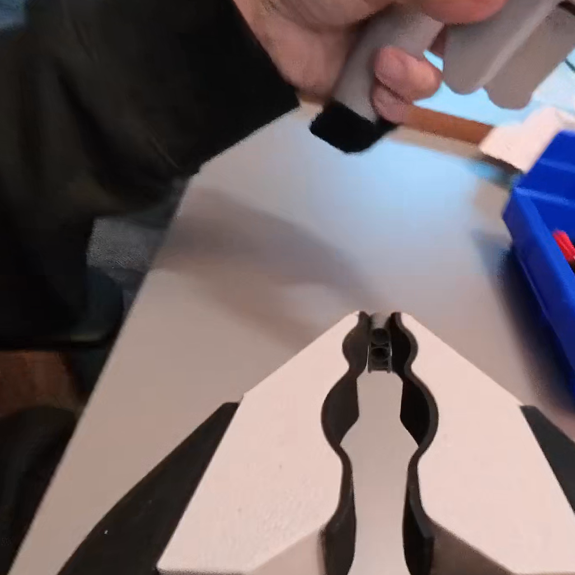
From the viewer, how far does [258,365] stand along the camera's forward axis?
261mm

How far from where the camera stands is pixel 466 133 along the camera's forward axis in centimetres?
56.1

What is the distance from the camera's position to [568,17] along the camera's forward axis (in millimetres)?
193

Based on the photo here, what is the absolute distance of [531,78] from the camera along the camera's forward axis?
0.689 feet

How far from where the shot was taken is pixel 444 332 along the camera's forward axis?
298 millimetres

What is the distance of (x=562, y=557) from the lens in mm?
53

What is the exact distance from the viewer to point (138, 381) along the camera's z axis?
246mm

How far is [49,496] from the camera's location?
19.8cm

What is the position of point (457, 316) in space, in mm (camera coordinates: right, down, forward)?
(126, 22, 311)

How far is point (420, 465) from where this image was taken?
0.07 m
